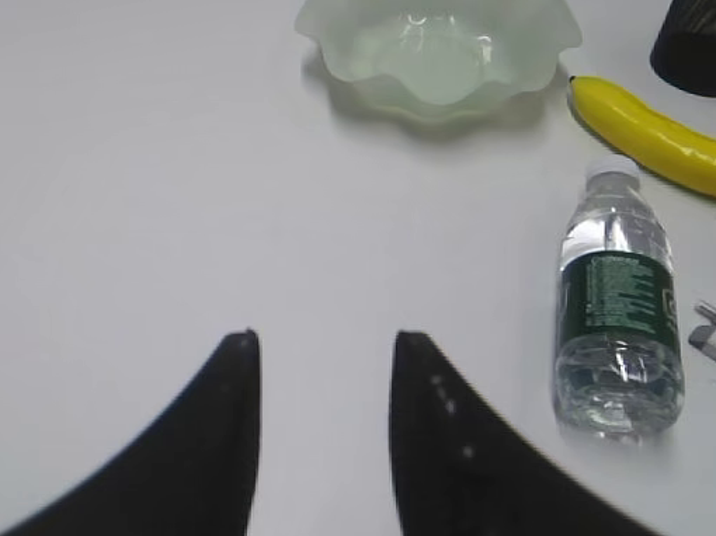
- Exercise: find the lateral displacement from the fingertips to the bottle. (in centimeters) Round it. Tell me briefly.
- From here, 15 centimeters right.
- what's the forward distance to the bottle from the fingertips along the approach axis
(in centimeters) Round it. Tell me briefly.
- Approximately 20 centimeters.
